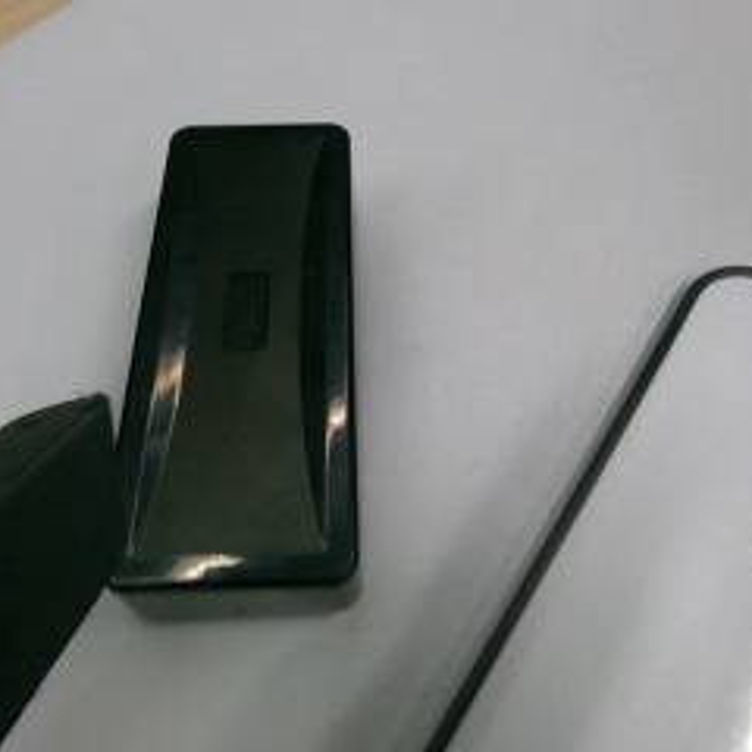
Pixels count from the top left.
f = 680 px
Width-wise, the black eraser comes in at 4.8 cm.
The distance from the camera to the black eraser is 14.9 cm.
